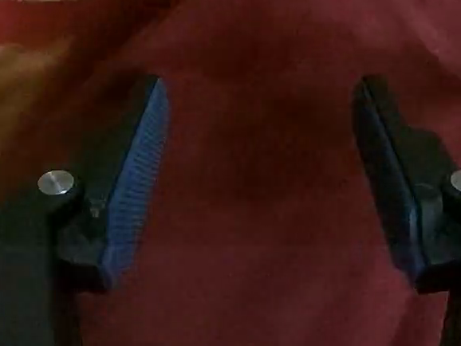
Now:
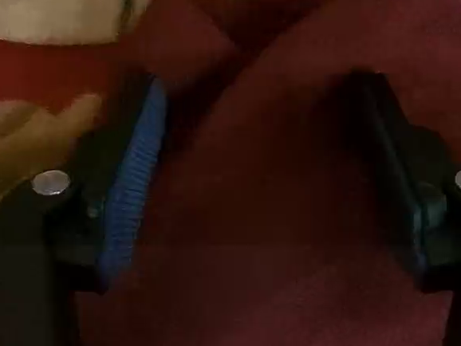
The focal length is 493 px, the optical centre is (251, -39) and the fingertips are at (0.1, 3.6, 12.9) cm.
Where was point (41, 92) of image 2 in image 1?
[28, 35]
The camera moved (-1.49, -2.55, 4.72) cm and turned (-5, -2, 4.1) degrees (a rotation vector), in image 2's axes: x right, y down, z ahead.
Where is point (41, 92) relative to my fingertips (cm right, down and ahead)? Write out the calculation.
In image 1: (28, 35)
Lens distortion: significant, but it mostly cancels in the depth
Without the rotation = (28, 35) rotated by (5, 2, -4.1) degrees = (55, 5)
Disparity in y = 5 - 92 = -87 px
Pixels from centre = 5 - (-39) = 44 px
Depth = (focal length × move down - pixels from centre × move ahead) / disparity = (493 × (-2.55) - 44 × 4.72) / (-87) = (-1257.15 - 207.68) / (-87) = -1464.83 / (-87) = 16.8 cm
Right of the camera ≈ -7.9 cm
Down from the camera ≈ 4.9 cm
Offset = (right, down, depth) - fingertips = (-7.9, 4.9, 16.8) - (0.1, 3.6, 12.9) = (-8.0, 1.3, 3.9) cm
Between the fingers? no
